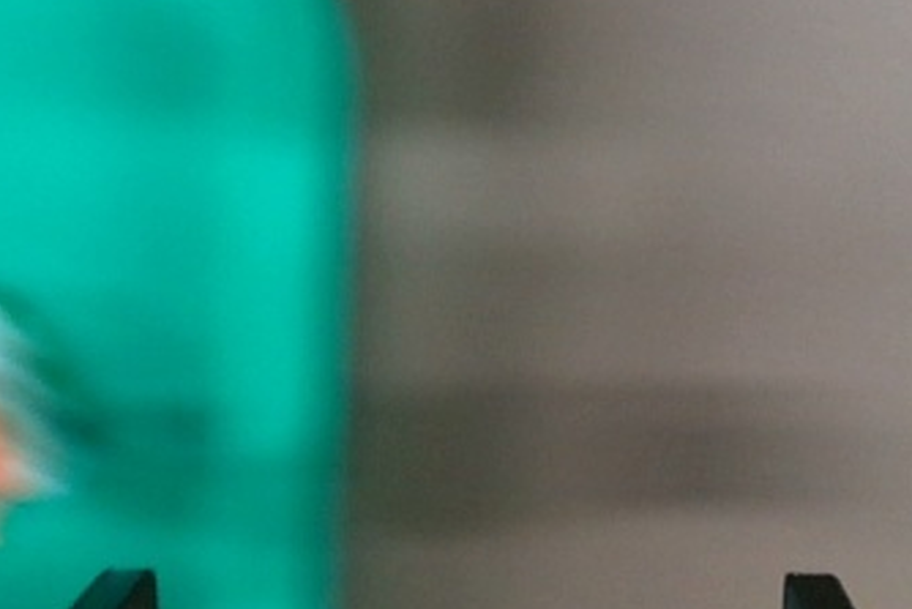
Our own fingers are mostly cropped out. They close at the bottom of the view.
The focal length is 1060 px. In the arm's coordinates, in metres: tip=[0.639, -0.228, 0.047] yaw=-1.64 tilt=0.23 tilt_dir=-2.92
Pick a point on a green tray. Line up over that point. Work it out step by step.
Green tray: pixel (20, 53)
Going straight down, the gripper lands at: (471, 418)
Error right in the picture ≈ -0.078 m
Error up in the picture ≈ 0.078 m
Picture right, in the arm's axes = (cos(yaw), sin(yaw)) = (cos(-1.64), sin(-1.64)) = (-0.069, -0.998)
Picture up, in the arm's axes = (-sin(yaw), cos(yaw)) = (0.998, -0.069)
Move = error right · picture right + error up · picture up = -0.078 · (-0.069, -0.998) + 0.078 · (0.998, -0.069) = (0.083, 0.072) m
Goal = tip + move = (0.639, -0.228) + (0.083, 0.072) = (0.722, -0.156) m
Length of the move = √(0.083² + 0.072²) = 0.110 m
Lined up already (within 0.02 m)? 0.110 ≥ 0.02, so no
